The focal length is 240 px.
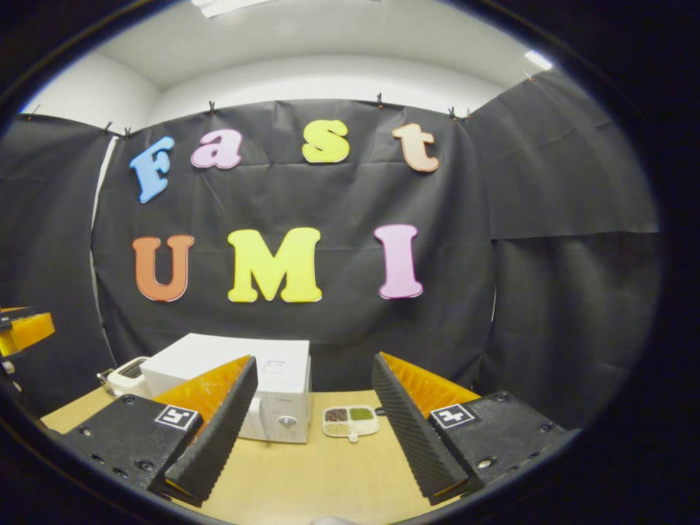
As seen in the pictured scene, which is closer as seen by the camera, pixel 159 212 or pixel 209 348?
pixel 209 348

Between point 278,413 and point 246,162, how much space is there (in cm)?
95.8

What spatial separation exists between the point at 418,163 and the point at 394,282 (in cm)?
56.9

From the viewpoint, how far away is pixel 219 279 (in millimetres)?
766

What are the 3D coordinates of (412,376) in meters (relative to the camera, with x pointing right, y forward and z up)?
(0.037, 0.112, -0.070)

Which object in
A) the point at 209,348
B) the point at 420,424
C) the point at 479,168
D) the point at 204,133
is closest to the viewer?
the point at 420,424

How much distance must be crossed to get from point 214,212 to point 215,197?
0.240 ft

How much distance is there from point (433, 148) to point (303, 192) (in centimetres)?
63.2

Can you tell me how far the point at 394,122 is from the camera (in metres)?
0.882

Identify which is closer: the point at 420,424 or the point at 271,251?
the point at 420,424

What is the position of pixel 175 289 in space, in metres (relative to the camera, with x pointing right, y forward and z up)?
(-0.663, 0.705, -0.116)

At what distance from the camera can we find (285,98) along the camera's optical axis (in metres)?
0.843

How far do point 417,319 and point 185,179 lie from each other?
112.8 cm

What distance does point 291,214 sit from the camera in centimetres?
82.8

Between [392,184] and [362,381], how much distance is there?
2.924ft

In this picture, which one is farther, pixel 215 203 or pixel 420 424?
pixel 215 203

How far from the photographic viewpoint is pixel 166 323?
0.688 m

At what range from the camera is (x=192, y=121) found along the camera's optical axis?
2.259 ft

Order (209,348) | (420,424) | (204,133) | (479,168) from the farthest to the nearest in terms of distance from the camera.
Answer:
(479,168) > (204,133) > (209,348) > (420,424)

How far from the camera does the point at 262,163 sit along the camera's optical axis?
80.1 cm

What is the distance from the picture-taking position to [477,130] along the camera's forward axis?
32.66 inches

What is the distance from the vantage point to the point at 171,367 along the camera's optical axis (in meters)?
0.373

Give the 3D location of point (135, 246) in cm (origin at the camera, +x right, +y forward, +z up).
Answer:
(-84.8, 63.5, 8.1)
